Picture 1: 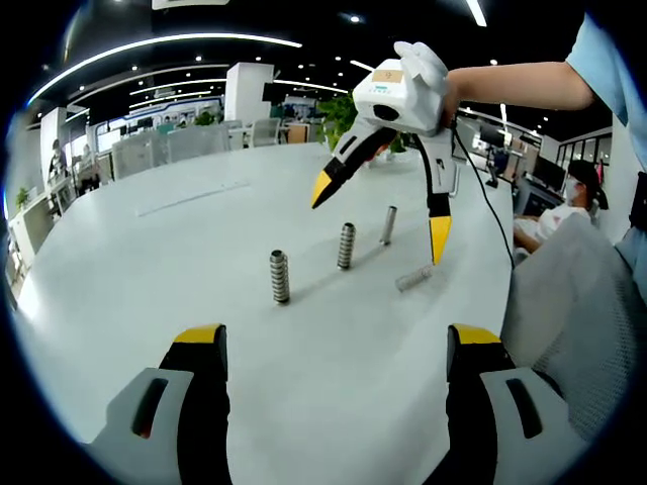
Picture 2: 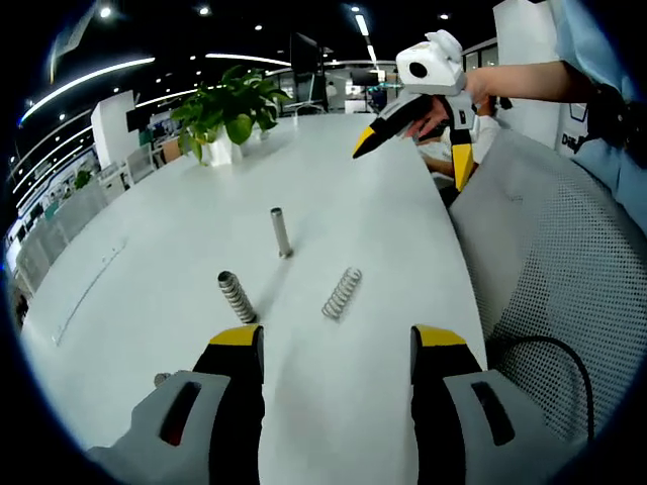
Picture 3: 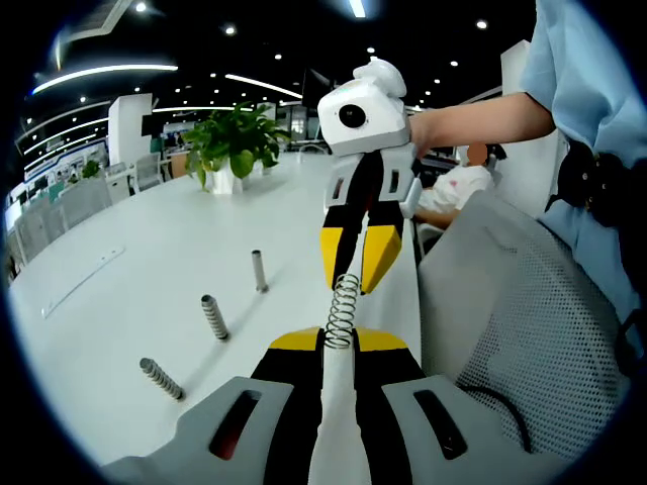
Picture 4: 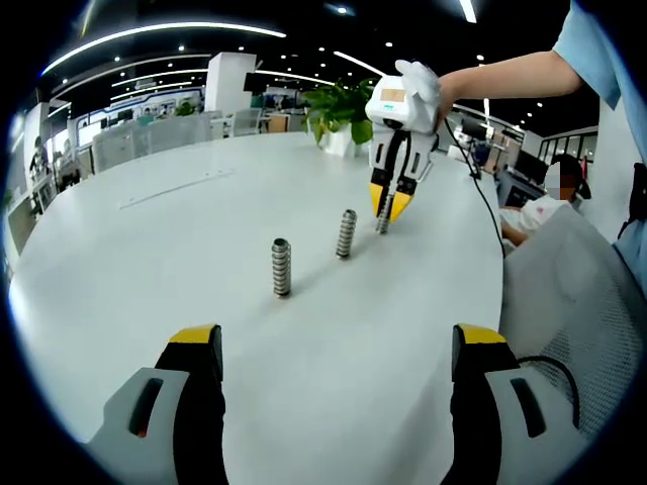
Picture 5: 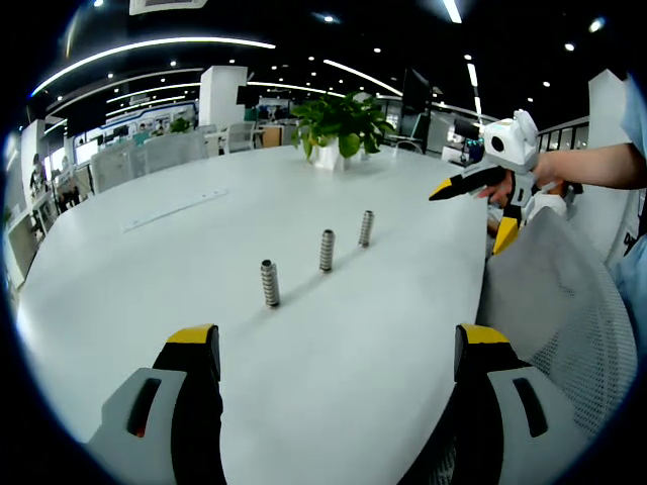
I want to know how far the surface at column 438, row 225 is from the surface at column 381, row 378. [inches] 15
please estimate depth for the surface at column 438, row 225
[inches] 17
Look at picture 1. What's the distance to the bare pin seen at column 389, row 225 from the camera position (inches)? 12
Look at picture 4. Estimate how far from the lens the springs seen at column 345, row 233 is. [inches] 9
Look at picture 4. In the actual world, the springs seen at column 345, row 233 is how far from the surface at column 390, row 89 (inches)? 6
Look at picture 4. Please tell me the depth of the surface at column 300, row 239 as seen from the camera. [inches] 11
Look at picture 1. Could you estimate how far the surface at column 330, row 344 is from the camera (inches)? 7
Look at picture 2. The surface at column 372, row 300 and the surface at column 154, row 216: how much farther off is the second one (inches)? 7
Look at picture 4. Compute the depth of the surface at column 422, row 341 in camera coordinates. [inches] 6
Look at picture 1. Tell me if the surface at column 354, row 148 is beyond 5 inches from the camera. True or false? true
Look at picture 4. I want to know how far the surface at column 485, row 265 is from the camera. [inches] 11
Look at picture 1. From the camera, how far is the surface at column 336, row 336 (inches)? 7
